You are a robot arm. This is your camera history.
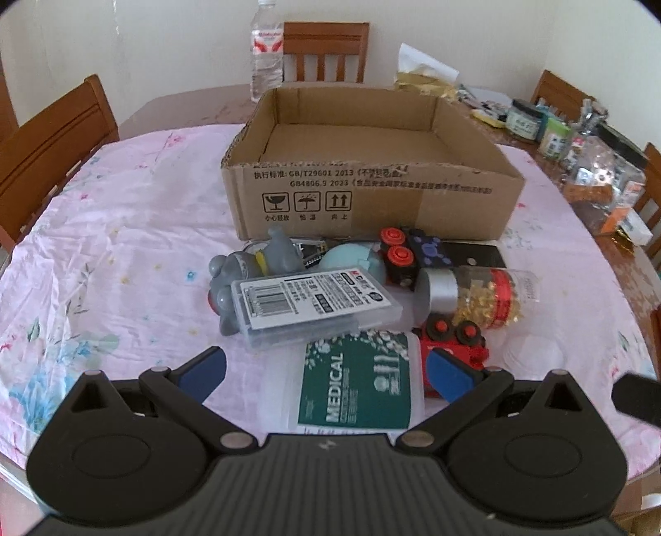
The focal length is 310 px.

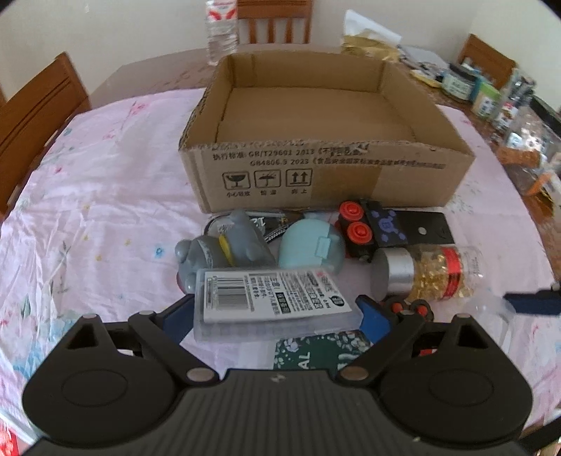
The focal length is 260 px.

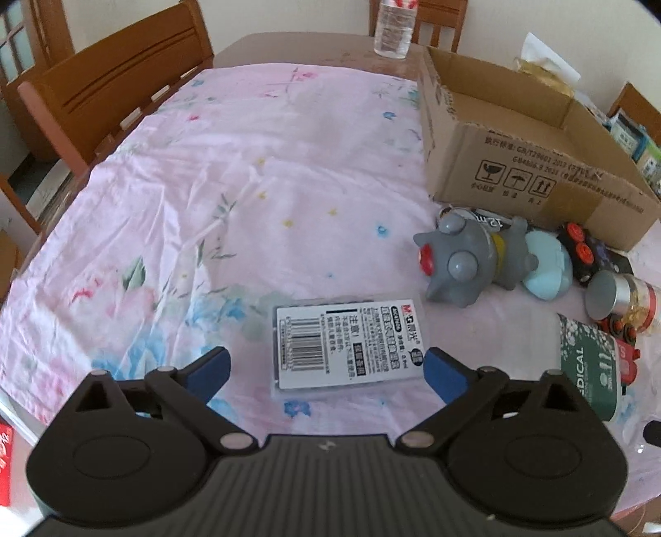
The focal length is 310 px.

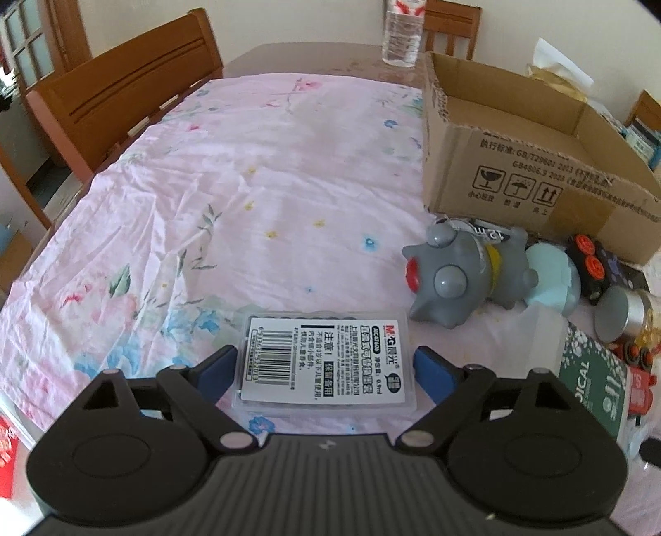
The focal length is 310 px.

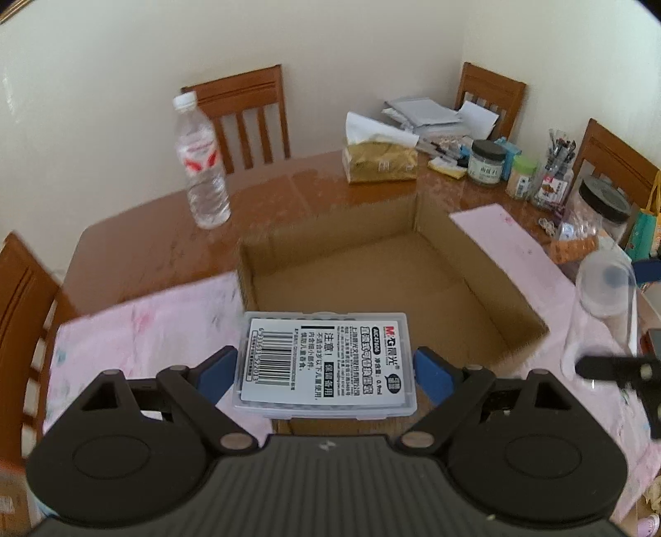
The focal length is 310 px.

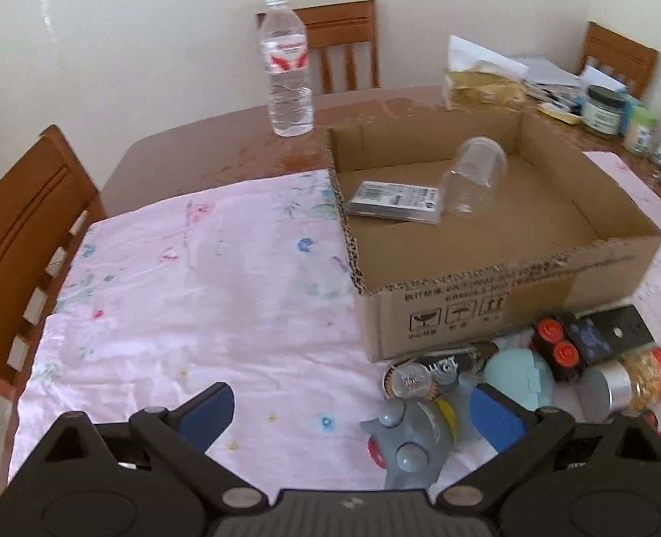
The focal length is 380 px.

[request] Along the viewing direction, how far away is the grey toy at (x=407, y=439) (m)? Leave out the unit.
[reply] 0.182
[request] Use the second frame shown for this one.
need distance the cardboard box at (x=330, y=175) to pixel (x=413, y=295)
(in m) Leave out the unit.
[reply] 0.110
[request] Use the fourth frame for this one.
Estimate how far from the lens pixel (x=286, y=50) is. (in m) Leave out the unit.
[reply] 0.513
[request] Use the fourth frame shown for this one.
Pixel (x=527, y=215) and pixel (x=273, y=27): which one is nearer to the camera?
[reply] pixel (x=527, y=215)
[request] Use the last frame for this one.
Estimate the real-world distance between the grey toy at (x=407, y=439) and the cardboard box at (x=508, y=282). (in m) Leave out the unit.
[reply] 0.112
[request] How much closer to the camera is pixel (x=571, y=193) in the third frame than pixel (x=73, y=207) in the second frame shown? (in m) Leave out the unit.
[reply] 0.054
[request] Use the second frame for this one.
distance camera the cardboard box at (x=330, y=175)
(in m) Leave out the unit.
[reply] 0.198
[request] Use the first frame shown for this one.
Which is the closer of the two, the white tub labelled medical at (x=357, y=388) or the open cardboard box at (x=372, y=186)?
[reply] white tub labelled medical
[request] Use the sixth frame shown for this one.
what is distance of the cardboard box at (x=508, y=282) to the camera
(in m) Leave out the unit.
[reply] 0.213
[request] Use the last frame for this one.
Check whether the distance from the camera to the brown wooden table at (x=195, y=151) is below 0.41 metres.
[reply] no
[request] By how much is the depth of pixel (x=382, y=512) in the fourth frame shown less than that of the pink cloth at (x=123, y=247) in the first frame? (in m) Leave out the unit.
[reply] 0.211
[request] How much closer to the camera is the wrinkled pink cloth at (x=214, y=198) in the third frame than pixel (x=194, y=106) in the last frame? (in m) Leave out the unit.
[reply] 0.979
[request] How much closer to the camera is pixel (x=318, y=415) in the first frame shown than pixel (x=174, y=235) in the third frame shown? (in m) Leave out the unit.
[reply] 0.065
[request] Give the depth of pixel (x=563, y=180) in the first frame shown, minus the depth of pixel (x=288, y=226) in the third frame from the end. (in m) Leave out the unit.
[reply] 0.189
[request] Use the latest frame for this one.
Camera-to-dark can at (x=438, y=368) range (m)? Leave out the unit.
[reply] 0.237
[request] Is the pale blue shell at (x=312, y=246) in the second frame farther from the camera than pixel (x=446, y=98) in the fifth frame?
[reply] no
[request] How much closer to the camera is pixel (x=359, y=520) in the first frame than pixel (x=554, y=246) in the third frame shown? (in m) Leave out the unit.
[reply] 0.147
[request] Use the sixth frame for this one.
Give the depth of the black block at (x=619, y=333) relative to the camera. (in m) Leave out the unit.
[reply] 0.232
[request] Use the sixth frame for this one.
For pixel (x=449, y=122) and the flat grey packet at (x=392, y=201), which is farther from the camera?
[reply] pixel (x=449, y=122)
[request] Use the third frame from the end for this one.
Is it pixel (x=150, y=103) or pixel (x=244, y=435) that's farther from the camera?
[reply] pixel (x=150, y=103)
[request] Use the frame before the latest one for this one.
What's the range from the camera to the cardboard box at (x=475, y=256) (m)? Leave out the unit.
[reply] 0.318
